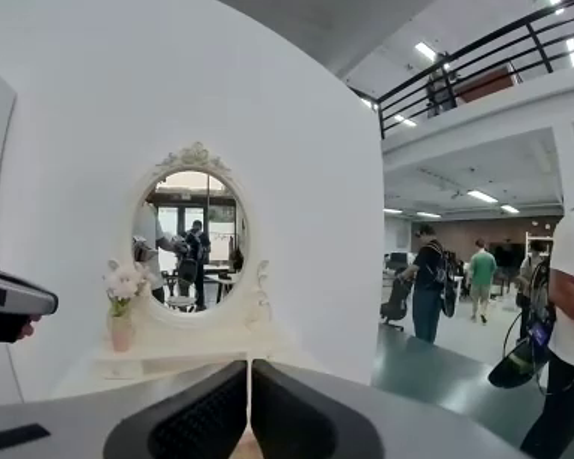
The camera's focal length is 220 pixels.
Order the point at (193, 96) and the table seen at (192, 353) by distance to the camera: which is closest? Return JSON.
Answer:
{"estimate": "table seen at (192, 353)"}
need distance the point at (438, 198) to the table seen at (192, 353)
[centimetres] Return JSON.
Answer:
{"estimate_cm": 581.8}
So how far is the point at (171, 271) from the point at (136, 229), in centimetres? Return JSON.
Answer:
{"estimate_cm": 20.3}
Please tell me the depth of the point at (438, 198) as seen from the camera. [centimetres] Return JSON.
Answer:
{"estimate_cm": 488.7}
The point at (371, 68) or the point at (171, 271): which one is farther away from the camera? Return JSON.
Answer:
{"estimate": "point at (371, 68)"}
